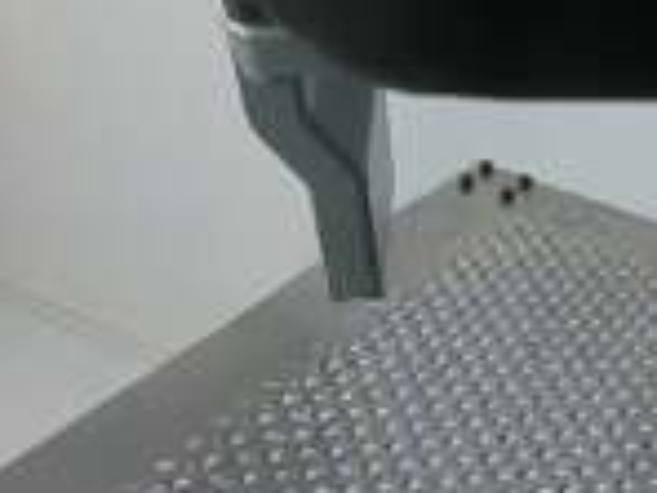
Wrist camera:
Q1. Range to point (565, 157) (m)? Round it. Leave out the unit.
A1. 1.4

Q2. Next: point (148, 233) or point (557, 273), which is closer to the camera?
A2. point (557, 273)

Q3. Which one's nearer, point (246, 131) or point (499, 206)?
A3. point (499, 206)

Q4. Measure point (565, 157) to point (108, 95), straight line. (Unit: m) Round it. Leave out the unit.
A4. 0.6

